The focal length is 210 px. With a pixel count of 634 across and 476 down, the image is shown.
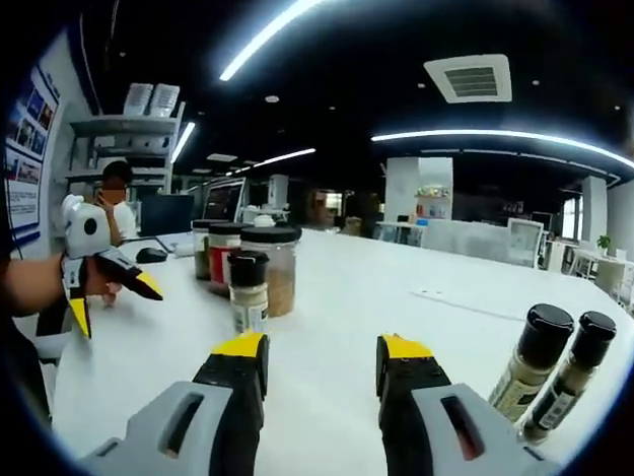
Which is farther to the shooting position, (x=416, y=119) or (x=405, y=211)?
(x=405, y=211)

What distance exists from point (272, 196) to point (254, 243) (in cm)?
543.2

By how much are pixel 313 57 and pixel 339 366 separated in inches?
102.11

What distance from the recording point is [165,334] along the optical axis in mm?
200

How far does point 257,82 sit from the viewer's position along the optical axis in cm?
224.2

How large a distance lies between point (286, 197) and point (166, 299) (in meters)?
5.399

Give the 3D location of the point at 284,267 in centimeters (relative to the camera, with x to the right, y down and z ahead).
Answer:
(-4.5, 4.1, 29.5)

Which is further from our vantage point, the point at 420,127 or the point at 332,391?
the point at 420,127

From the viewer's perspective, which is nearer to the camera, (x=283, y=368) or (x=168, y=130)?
(x=283, y=368)

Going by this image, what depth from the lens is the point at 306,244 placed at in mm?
895

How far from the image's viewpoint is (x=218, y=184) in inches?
34.72

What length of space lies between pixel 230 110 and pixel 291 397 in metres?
3.991

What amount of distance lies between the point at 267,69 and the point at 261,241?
106.11 inches

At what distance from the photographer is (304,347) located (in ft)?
0.741

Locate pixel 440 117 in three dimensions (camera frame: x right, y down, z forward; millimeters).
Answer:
(1921, -1887, 2537)

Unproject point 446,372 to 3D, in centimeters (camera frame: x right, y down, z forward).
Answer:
(13.7, 14.5, 16.3)

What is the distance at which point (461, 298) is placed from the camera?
1.155ft

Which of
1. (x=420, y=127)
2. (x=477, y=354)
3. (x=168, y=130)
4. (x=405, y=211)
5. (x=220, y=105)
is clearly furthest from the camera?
(x=405, y=211)

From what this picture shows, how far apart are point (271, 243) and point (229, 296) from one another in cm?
14.5

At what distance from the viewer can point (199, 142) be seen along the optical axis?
4.355 meters

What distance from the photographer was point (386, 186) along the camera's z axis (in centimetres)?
524.2

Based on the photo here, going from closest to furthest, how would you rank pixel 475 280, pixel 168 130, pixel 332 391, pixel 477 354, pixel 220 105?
1. pixel 332 391
2. pixel 477 354
3. pixel 475 280
4. pixel 168 130
5. pixel 220 105

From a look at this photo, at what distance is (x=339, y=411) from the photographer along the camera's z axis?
0.132 metres
